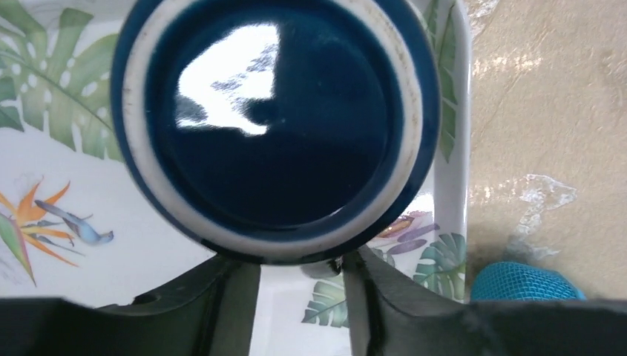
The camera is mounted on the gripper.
Operator: Range to pixel (86, 66)? A rough figure will do.
Robot: 15 centimeters
Operator: how about pixel (450, 293), is it farther than 40 centimeters from the camera
Reply YES or NO.
Robot: NO
Operator: Any idea how far pixel (215, 209) is from pixel (86, 66)? A rough figure will do.
Robot: 12 centimeters
Operator: What depth does the camera see pixel (570, 180) at? A rough figure will do.
Robot: 17 centimeters
Operator: Which object has the greater depth, pixel (424, 68) or pixel (455, 120)?
Robot: Pixel (455, 120)
Operator: Estimate the real-world distance between pixel (455, 120) and pixel (570, 180). A rough figure will do.
Robot: 8 centimeters
